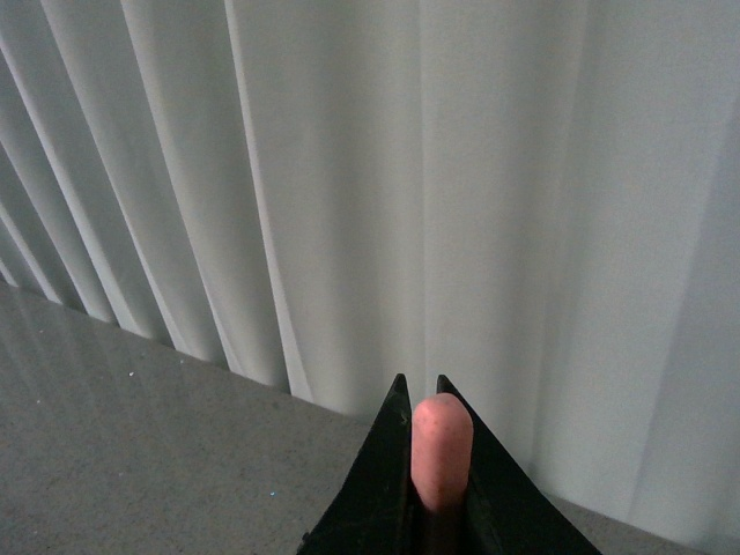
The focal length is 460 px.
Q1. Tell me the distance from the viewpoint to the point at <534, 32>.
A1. Somewhere near 293 mm.

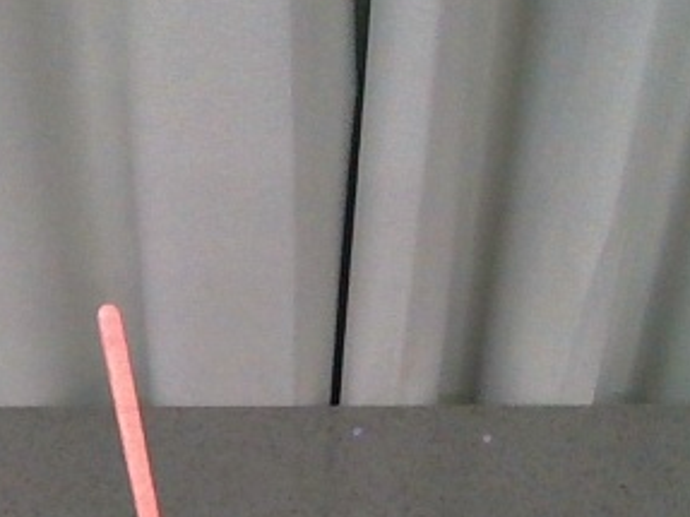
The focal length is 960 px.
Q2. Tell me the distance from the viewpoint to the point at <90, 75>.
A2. Somewhere near 567 mm.

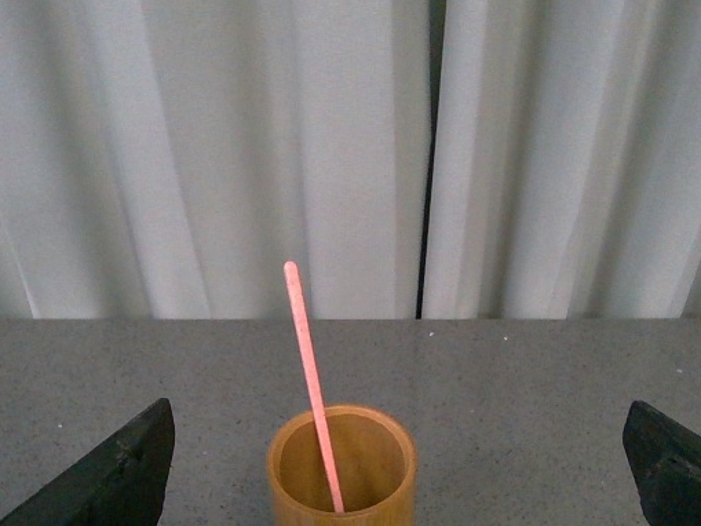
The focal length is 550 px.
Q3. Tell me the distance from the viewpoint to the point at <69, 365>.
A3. Somewhere near 562 mm.

